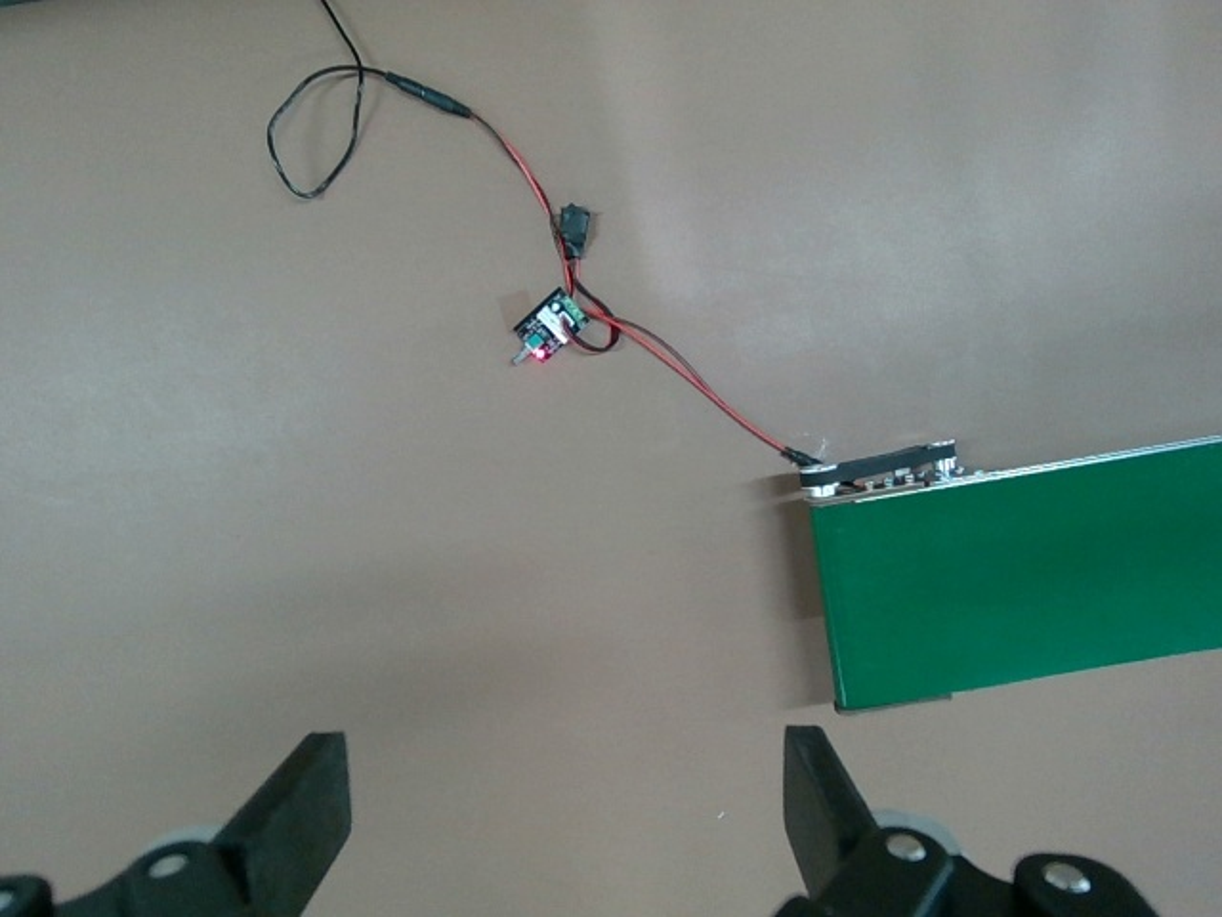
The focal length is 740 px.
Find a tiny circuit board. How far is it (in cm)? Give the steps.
Pixel: (558, 316)
Edges: (512, 361), (575, 303)
Span in pixels = √((575 - 512)² + (361 - 303)²) = 86 px
Physical span ≈ 6.6 cm
Distance from the camera = focal length × physical span / span in pixels = 740 × 6.6 / 86 = 56.8 cm
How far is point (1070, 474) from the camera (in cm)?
51.2
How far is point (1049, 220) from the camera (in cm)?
56.4
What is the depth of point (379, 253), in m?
0.565
